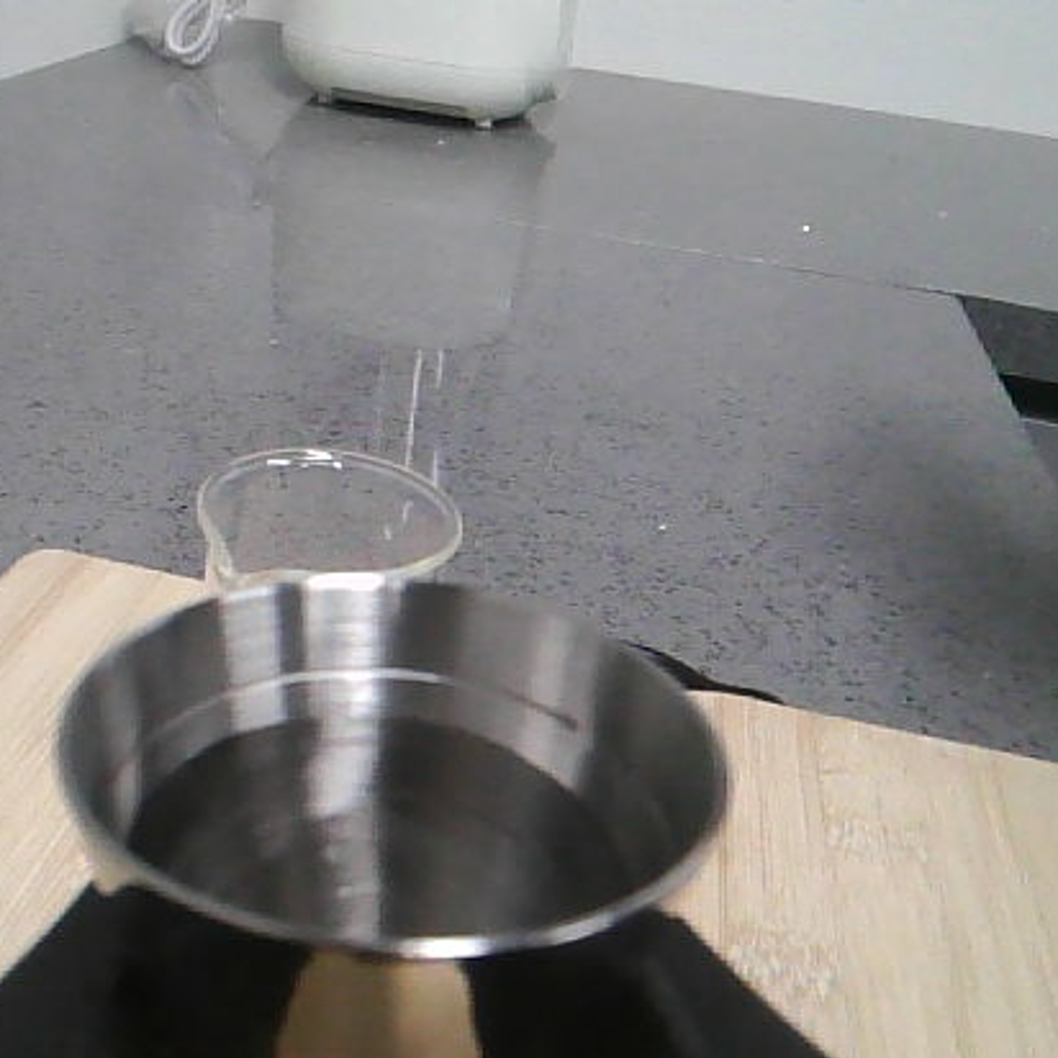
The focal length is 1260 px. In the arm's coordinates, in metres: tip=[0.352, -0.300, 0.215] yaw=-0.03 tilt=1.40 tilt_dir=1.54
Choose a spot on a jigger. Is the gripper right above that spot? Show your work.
Jigger: pixel (399, 774)
Where the gripper would land: (369, 924)
Error right in the picture ≈ 0.001 m
Error up in the picture ≈ 0.005 m
Picture right, in the arm's axes = (cos(yaw), sin(yaw)) = (cos(-0.03), sin(-0.03)) = (1.000, -0.030)
Picture up, in the arm's axes = (-sin(yaw), cos(yaw)) = (0.030, 1.000)
Move = error right * picture right + error up * picture up = 0.001 * (1.000, -0.030) + 0.005 * (0.030, 1.000) = (0.001, 0.005) m
Target = tip + move = (0.352, -0.300) + (0.001, 0.005) = (0.353, -0.295) m
Length of the move = sqrt(0.001^2 + 0.005^2) = 0.005 m
Lined up (within 0.02 m)? 0.005 < 0.02, so yes
